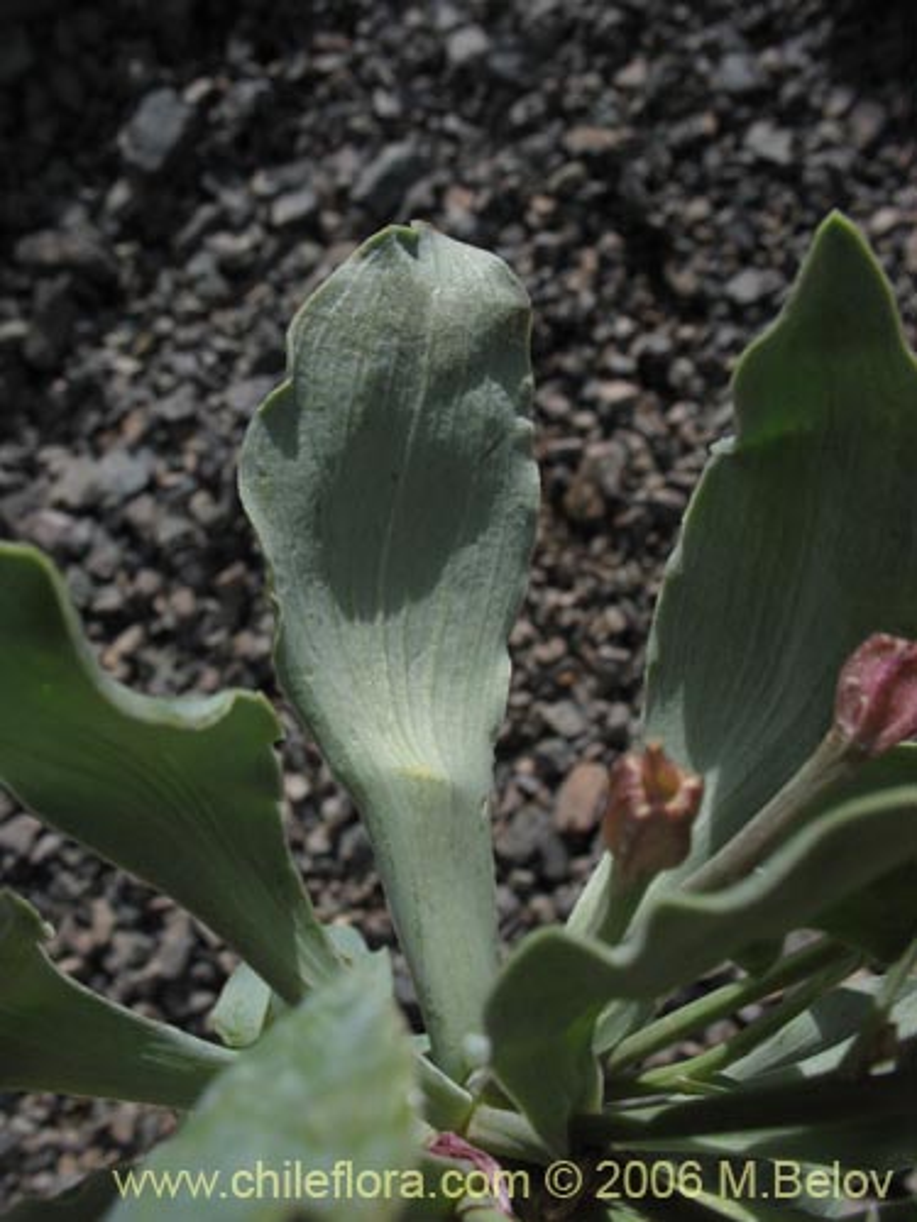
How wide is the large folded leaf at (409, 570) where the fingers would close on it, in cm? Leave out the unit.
2.1
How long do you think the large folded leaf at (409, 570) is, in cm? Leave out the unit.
6.9
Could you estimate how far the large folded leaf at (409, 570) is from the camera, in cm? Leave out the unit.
22.3
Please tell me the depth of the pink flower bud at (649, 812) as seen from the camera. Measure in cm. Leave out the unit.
18.3
